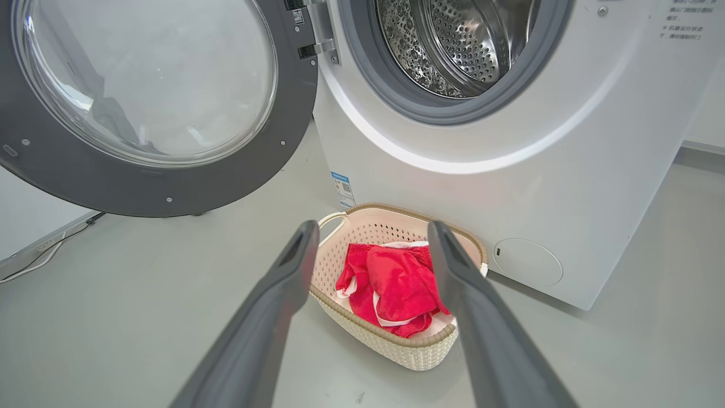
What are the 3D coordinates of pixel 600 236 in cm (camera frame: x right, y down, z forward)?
(32.7, 1.6, 36.9)

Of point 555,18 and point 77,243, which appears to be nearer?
point 555,18

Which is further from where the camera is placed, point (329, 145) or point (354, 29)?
point (329, 145)

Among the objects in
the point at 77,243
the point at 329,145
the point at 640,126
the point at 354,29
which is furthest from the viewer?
the point at 77,243

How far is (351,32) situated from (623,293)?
2.140ft

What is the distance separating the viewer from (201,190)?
435 millimetres

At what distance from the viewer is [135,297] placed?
68.7 cm

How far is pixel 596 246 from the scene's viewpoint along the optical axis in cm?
38.0

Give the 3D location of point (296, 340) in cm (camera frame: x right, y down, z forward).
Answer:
(-12.7, 22.5, 53.1)

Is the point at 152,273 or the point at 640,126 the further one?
the point at 152,273

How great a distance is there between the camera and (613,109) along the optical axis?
283 millimetres

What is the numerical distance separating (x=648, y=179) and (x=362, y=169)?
45.5 centimetres

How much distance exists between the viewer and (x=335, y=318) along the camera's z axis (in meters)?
0.47

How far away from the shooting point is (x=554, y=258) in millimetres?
435

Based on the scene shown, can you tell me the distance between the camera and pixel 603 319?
0.46 m

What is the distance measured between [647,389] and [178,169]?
2.461ft

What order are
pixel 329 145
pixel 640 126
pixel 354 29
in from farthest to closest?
1. pixel 329 145
2. pixel 354 29
3. pixel 640 126

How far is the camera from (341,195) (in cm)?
74.6

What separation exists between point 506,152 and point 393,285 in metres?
0.27

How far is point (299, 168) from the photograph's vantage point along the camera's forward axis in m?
1.09

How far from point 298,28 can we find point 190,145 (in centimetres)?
23.7

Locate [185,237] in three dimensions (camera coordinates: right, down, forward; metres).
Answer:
(-0.560, 0.039, 0.866)

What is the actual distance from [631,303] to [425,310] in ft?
1.21
